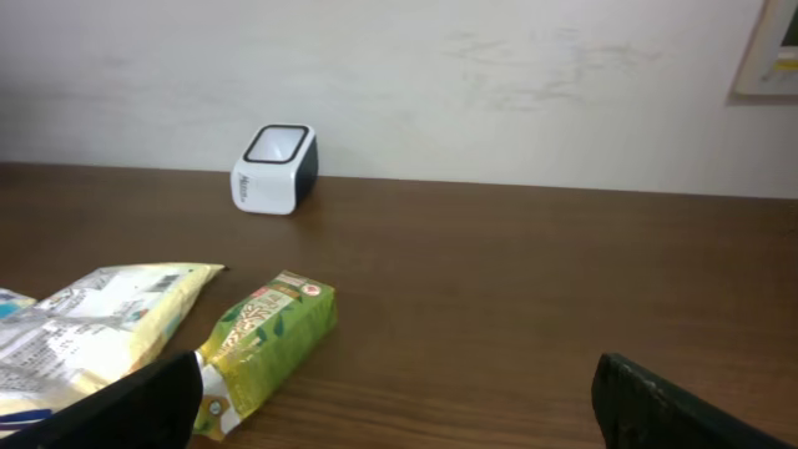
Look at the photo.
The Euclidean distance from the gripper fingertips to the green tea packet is eight inches.
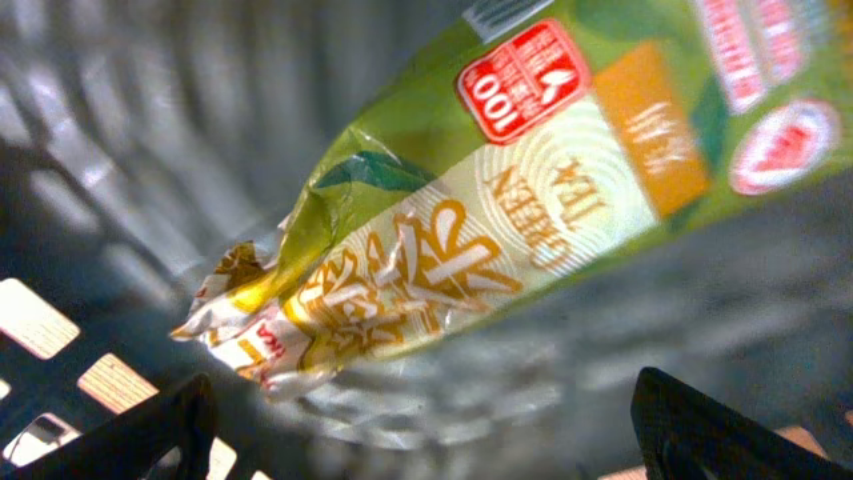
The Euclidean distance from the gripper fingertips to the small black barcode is three inches.
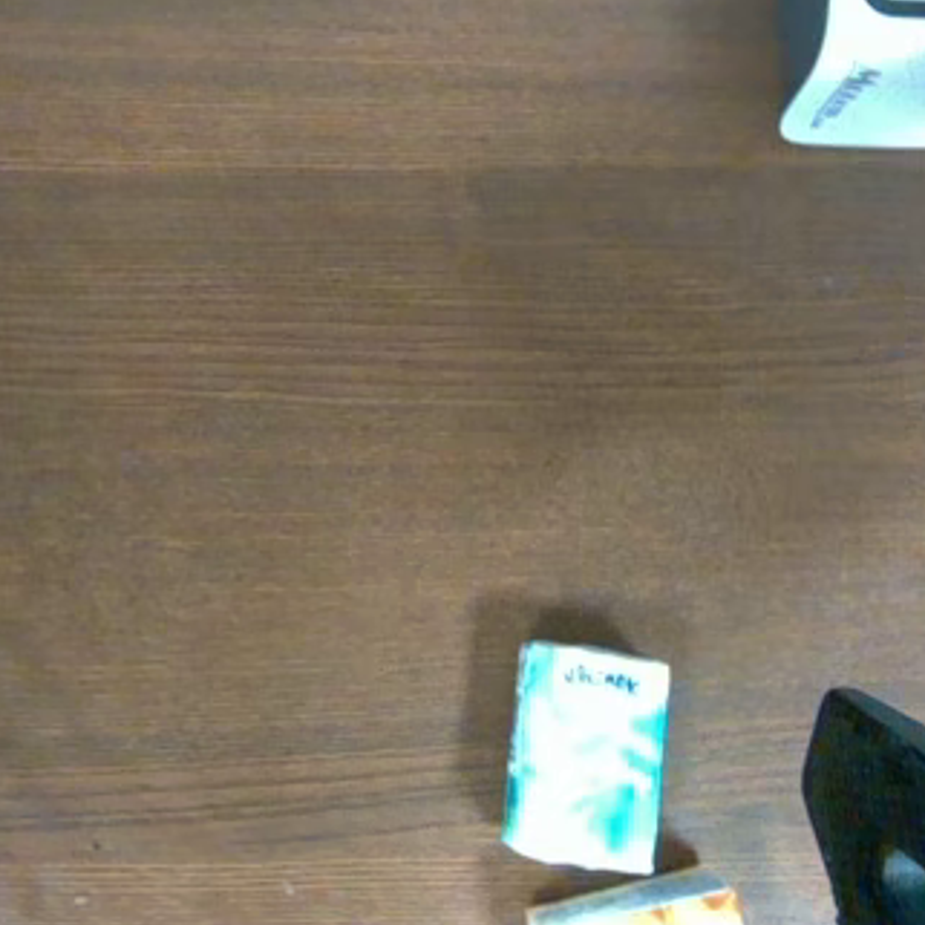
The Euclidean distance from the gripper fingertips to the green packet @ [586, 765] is eleven inches.
